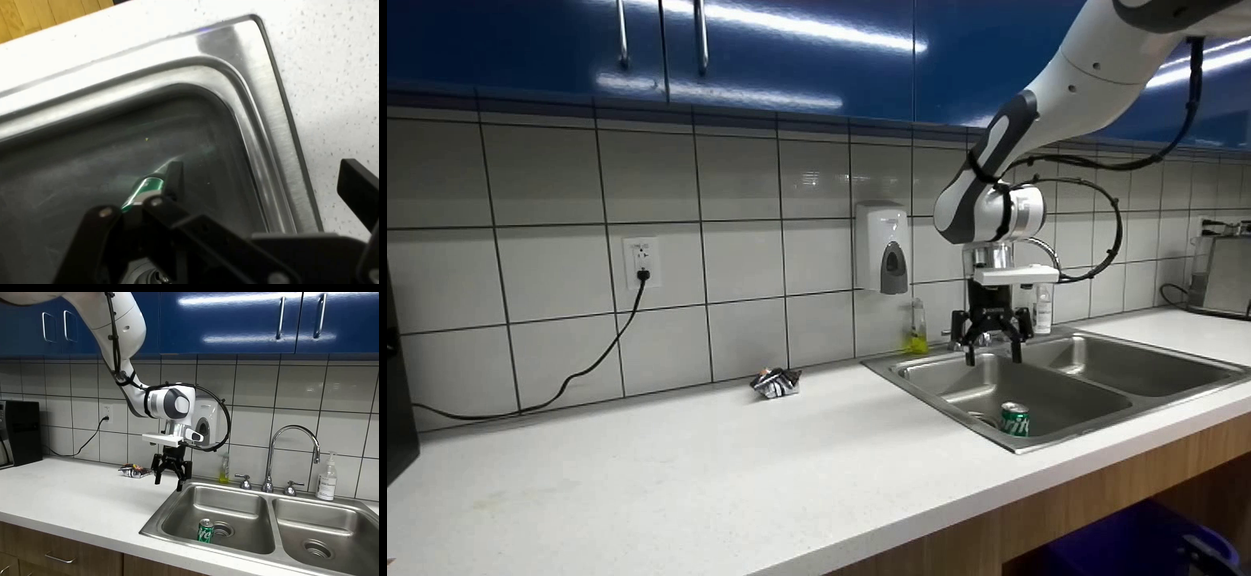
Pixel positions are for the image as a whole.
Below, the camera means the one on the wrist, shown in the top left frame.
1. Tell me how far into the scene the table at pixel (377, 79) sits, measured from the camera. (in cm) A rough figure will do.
26 cm
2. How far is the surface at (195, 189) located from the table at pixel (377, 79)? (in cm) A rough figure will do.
26 cm
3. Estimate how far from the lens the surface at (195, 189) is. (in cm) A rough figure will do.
41 cm
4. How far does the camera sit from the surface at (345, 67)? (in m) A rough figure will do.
0.26 m
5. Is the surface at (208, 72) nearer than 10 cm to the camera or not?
No
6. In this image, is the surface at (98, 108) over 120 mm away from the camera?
Yes
